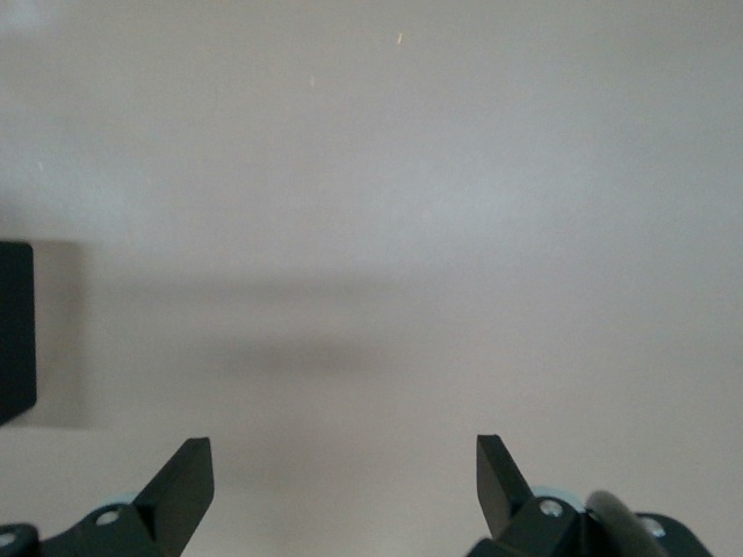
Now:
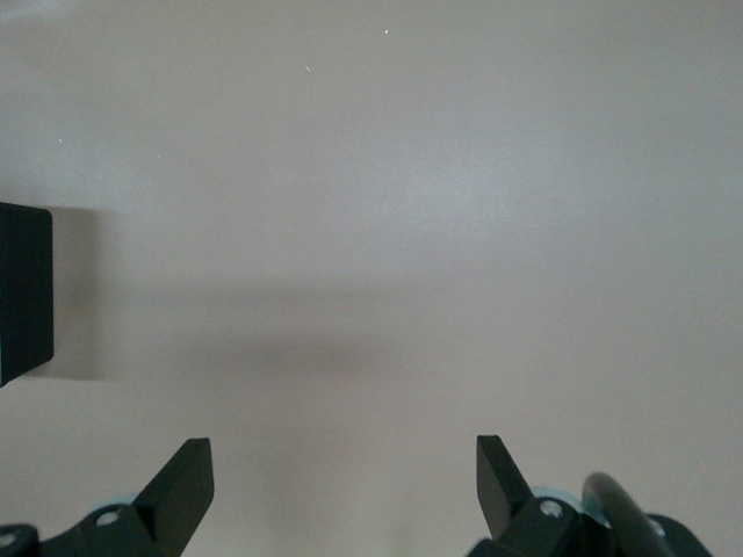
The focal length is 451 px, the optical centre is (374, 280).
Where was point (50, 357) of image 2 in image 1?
[33, 403]
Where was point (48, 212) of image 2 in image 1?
[28, 246]
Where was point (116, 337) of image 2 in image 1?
[105, 379]
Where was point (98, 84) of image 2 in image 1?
[81, 103]
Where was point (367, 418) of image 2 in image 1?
[383, 467]
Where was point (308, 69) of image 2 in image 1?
[311, 81]
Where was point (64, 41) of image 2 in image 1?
[43, 56]
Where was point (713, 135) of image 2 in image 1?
out of view
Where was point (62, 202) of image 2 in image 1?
[43, 234]
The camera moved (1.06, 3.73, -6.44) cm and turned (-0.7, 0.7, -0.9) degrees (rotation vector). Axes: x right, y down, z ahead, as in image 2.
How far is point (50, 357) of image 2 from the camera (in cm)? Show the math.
In image 1: (33, 403)
Lens distortion: small
Corrected for the turn = (33, 403) rotated by (0.7, -0.7, 0.9) degrees = (24, 393)
Parallax in y = 393 - 357 = 36 px
Pixels from centre = 393 - 280 = 113 px
Depth = (focal length * move down - pixels from centre * move ahead) / parallax = (451 * 3.73 - 113 * (-6.44)) / 36 = (1682.23 - (-727.72)) / 36 = 2409.95 / 36 = 66.9 cm
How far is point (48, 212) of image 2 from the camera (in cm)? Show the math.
In image 1: (28, 246)
Lens distortion: small
Corrected for the turn = (28, 246) rotated by (0.7, -0.7, 0.9) degrees = (19, 235)
Parallax in x = 19 - 48 = -29 px
Pixels from centre = 19 - 374 = -355 px
Depth = (focal length * move right - pixels from centre * move ahead) / parallax = (451 * 1.06 - (-355) * (-6.44)) / (-29) = (478.06 - 2286.2) / (-29) = -1808.14 / (-29) = 62.3 cm
